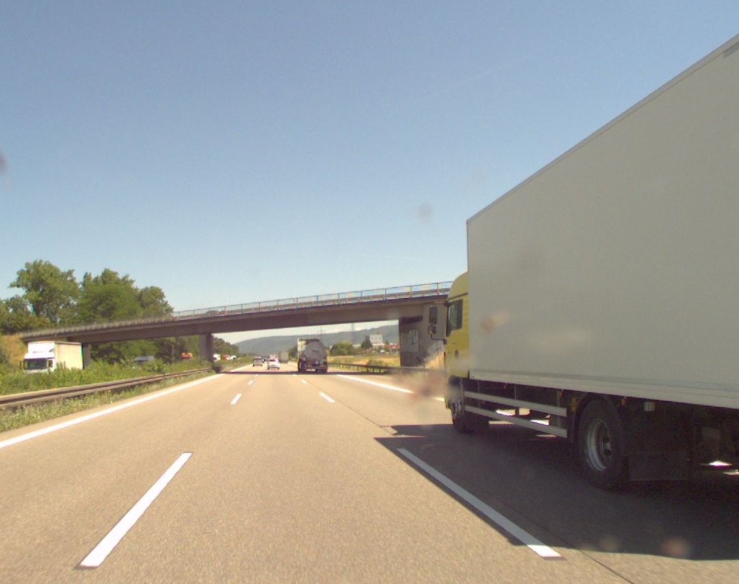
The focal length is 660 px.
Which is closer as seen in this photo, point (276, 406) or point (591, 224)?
point (591, 224)

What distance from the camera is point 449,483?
798cm

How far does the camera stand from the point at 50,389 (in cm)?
2066

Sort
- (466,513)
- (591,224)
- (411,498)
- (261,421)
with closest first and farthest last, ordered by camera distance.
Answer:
(466,513), (411,498), (591,224), (261,421)

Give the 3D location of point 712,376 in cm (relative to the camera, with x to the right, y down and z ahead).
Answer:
(277, 72, 597)

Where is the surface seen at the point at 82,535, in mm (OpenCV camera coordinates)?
(-2491, 2080, 5257)

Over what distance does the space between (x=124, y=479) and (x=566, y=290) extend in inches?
237

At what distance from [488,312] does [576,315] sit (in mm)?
3172

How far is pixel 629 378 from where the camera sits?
7.24m

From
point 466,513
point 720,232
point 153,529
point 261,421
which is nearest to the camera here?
point 153,529

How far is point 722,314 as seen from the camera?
5865mm

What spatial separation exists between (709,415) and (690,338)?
33.7 inches

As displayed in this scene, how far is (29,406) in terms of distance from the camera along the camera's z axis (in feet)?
57.5

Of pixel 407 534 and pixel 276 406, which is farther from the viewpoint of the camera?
pixel 276 406

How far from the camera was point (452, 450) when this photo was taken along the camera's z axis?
10758 mm

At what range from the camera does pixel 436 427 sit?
46.3 ft

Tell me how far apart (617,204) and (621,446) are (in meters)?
2.51

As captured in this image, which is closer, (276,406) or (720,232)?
(720,232)

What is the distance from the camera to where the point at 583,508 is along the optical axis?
6754 millimetres

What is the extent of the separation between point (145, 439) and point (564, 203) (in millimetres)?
8331

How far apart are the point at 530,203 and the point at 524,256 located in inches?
29.5

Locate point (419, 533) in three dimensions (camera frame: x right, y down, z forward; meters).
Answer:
(0.41, 2.07, 5.69)

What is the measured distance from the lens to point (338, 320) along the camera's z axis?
209ft
